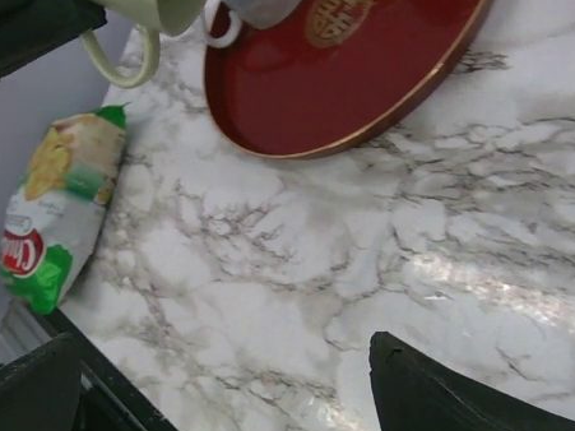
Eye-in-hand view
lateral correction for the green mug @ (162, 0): left
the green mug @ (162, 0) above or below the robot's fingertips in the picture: above
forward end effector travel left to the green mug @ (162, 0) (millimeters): 203
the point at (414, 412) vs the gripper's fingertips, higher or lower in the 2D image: lower
